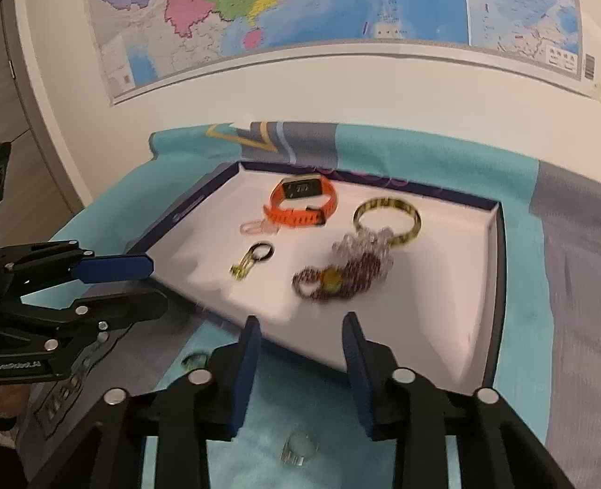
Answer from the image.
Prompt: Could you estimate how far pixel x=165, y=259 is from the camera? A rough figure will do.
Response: 262 mm.

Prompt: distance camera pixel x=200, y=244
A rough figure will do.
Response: 273 mm.

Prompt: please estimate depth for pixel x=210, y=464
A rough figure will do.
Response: 125 mm.

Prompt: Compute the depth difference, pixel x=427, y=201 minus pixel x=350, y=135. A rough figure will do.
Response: -90 mm.

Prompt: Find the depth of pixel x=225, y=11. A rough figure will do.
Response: 302 mm.

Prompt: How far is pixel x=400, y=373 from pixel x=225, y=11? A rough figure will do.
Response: 457 mm.

